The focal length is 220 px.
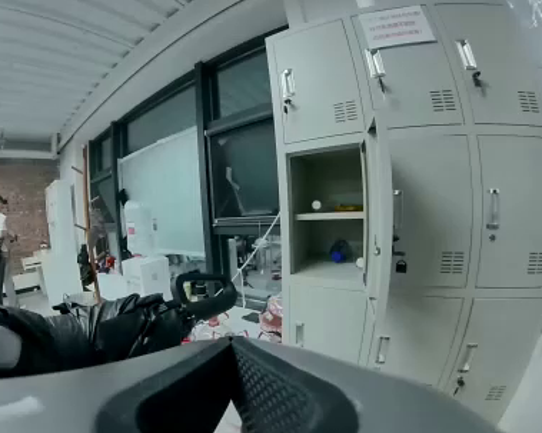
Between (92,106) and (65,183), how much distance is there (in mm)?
1225

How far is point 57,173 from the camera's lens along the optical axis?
2582 millimetres

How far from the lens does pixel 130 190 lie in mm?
2212

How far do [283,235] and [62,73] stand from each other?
8.844ft

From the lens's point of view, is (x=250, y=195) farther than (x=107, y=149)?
No

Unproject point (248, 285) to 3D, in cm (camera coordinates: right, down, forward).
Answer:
(-21.1, 66.5, 201.9)

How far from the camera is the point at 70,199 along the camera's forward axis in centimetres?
232.2

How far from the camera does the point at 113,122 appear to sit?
2.265 meters

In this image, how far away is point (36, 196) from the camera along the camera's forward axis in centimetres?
227.1

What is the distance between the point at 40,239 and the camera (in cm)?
230.2

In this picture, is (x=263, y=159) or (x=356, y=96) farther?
(x=263, y=159)

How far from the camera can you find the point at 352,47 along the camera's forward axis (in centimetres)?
58.2

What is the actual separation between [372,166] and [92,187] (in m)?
3.672

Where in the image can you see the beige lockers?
[446, 159]

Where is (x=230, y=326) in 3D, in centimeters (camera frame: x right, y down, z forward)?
(-22.7, 66.5, 118.8)

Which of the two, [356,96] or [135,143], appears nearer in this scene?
[356,96]

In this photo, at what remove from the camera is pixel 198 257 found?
1.952 metres

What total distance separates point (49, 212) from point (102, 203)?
1.030 m
